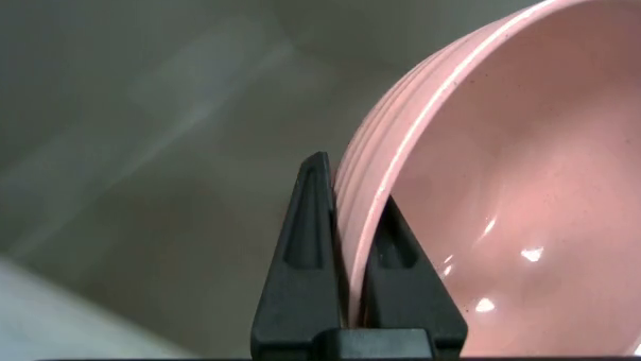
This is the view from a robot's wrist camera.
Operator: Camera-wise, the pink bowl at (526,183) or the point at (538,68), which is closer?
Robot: point at (538,68)
